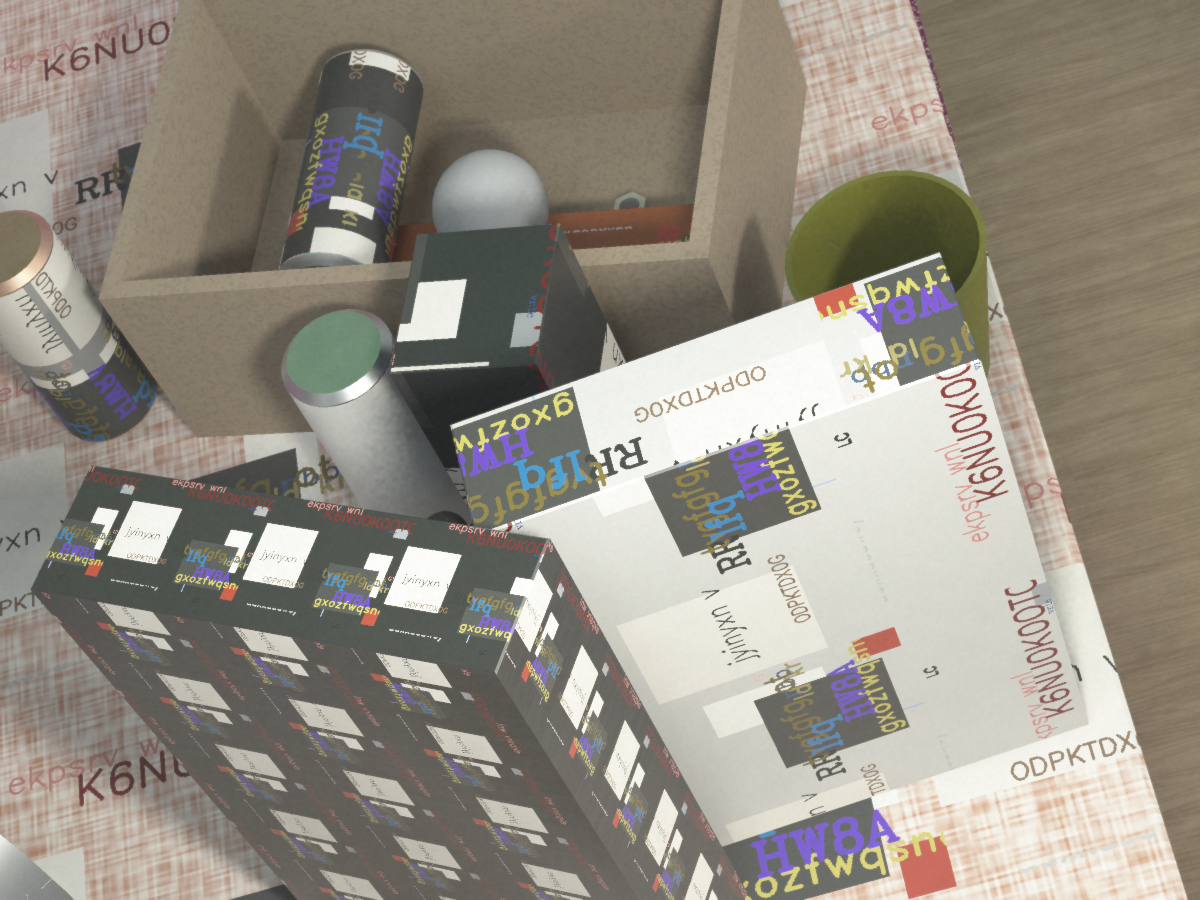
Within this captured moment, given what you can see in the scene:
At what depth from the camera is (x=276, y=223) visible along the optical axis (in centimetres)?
150.3

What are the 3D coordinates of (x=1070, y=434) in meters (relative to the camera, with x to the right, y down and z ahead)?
(0.395, -0.013, 2.379)

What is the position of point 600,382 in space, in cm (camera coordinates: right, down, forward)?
(0.0, -2.5, 103.6)

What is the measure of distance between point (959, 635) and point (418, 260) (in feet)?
0.936

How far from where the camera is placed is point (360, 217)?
1.379 meters

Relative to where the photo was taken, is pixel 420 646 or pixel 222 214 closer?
pixel 420 646

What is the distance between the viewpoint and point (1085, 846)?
118.1 cm

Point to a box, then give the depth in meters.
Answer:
(380, 696), 1.008 meters

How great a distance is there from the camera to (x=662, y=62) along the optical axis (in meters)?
1.440

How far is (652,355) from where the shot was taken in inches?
40.78

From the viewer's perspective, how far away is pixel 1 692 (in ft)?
4.543

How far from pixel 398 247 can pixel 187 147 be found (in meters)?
0.118

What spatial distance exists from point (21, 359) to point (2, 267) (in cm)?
6.0

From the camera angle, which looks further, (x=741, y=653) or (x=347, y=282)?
(x=347, y=282)

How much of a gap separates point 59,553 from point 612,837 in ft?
0.760

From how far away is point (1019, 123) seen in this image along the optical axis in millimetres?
2579

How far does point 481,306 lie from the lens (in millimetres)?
1197

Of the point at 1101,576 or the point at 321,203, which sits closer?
the point at 321,203
